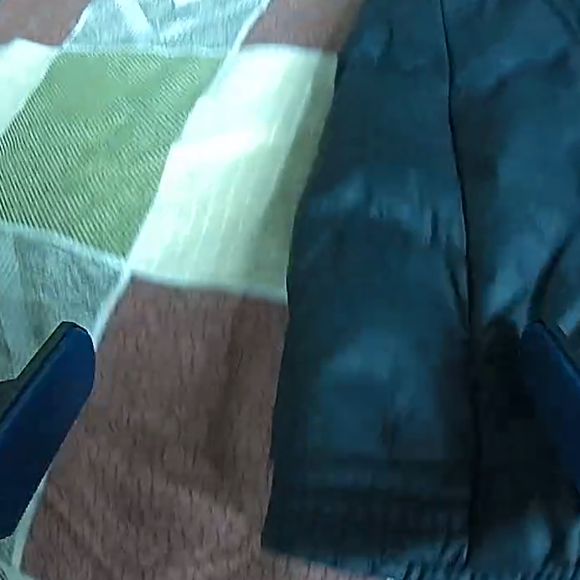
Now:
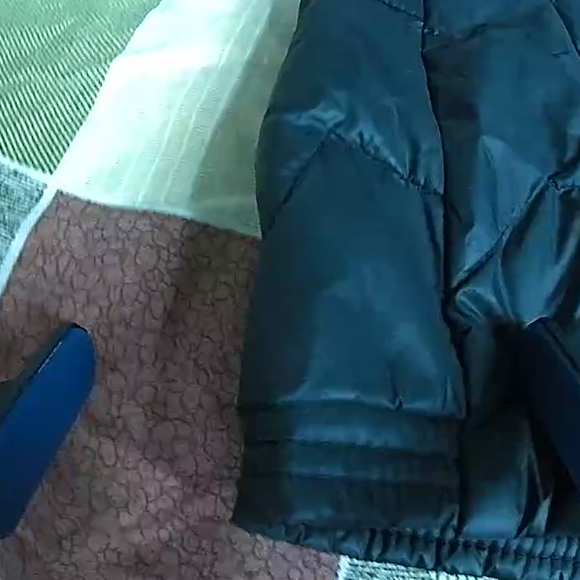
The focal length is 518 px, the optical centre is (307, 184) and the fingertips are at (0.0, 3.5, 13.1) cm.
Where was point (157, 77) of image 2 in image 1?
[212, 161]
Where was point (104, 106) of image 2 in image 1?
[166, 191]
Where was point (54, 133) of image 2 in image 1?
[124, 220]
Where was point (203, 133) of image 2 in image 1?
[256, 214]
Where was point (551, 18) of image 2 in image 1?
[578, 56]
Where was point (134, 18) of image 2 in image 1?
[187, 101]
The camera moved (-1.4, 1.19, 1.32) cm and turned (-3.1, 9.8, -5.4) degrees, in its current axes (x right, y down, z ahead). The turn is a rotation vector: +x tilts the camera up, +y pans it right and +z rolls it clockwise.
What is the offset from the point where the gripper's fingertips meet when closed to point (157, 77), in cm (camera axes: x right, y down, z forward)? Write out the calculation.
Same point in image 1: (212, 161)
Lens distortion: too large to triangulate
Depth by eye ~ 15.8 cm
Right of the camera ~ -4.8 cm
Down from the camera ~ -3.4 cm
Offset = (right, down, depth) - fingertips = (-4.8, -3.4, 15.8) - (0.0, 3.5, 13.1) = (-4.8, -6.9, 2.7) cm
If I closed now, would that point be between the fingertips? no
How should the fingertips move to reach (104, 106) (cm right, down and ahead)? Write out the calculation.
Same point in image 1: (166, 191)
Lens distortion: too large to triangulate
Depth by eye ~ 14.9 cm
Right of the camera ~ -6.2 cm
Down from the camera ~ -2.4 cm
Offset = (right, down, depth) - fingertips = (-6.2, -2.4, 14.9) - (0.0, 3.5, 13.1) = (-6.2, -5.9, 1.8) cm
If I closed now, would that point be between the fingertips? no
